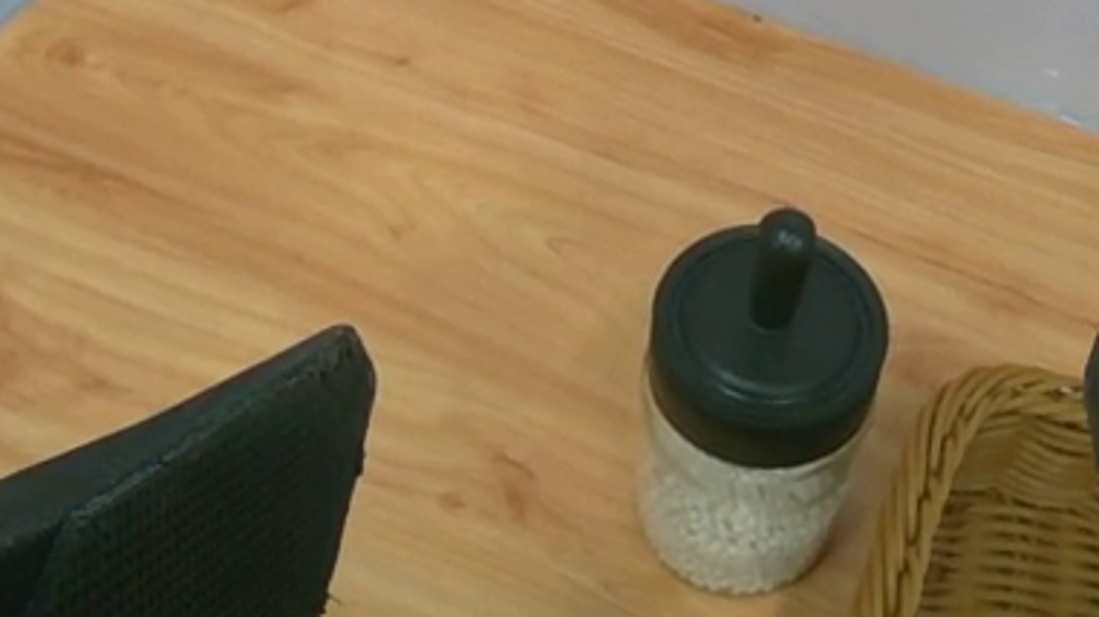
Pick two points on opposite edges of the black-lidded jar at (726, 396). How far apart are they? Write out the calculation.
Actual span ~ 5.9 cm
Endpoints: (643, 386), (869, 414)
Span in the image = sqrt((869 - 643)**2 + (414 - 386)**2) = 228 px
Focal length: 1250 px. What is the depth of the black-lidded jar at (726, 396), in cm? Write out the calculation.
Distance = focal length * actual span / span in the image = 1250 * 5.9 / 228 = 32.3 cm
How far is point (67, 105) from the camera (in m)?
0.48
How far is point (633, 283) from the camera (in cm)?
45.5
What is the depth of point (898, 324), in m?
0.45
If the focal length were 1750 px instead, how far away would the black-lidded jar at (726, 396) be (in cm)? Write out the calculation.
Distance = focal length * actual span / span in the image = 1750 * 5.9 / 228 = 45.3 cm
